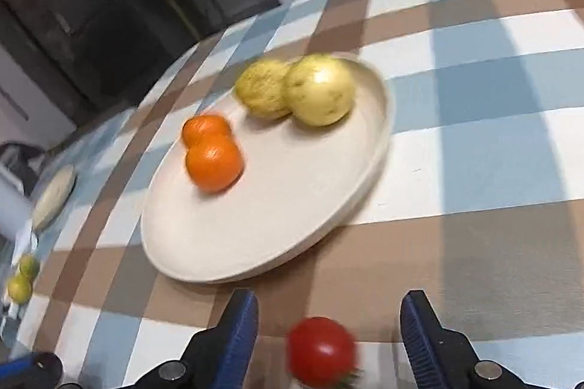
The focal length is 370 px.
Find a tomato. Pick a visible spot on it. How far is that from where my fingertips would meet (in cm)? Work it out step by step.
Where the fingertips would meet: at (331, 313), depth ≈ 12.9 cm
Tomato: at (323, 352), depth ≈ 13.0 cm
Forward = object depth - fingertip depth = 13.0 - 12.9 = 0.1 cm
Right of the fingertips ≈ -0.3 cm
Down from the fingertips ≈ 1.6 cm
Straight-line distance = √(forward² + right² + down²) = √(0.1² + (-0.3)² + 1.6²) = 1.6 cm
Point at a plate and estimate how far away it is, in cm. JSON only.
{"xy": [303, 179], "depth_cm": 23.2}
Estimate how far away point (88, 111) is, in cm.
223.9
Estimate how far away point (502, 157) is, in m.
0.181
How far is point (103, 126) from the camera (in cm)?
89.4
